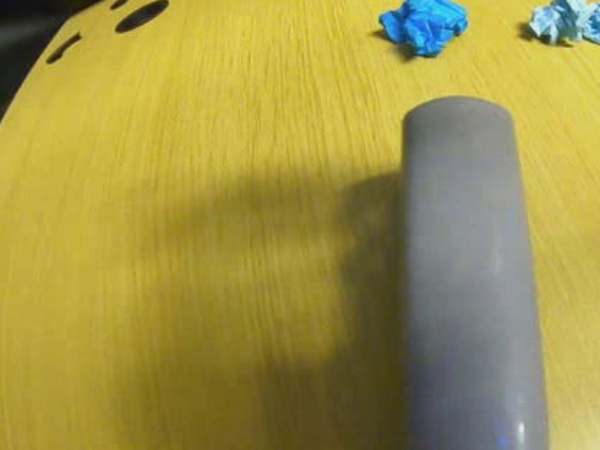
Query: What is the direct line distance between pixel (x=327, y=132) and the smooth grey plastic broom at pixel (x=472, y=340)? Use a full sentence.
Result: Between pixel (x=327, y=132) and the smooth grey plastic broom at pixel (x=472, y=340), the distance is 148 millimetres.
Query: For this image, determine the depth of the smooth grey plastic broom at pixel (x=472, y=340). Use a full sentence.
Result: The range from the camera to the smooth grey plastic broom at pixel (x=472, y=340) is 103 millimetres.
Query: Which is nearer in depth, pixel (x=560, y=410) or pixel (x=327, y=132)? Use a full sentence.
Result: Depth-wise, of pixel (x=560, y=410) and pixel (x=327, y=132), the nearer is pixel (x=560, y=410).
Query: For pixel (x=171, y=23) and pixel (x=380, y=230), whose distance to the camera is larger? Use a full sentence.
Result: Between pixel (x=171, y=23) and pixel (x=380, y=230), the greater distance from the camera belongs to pixel (x=171, y=23).
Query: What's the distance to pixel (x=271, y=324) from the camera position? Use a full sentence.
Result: In camera coordinates, pixel (x=271, y=324) has a depth of 182 millimetres.
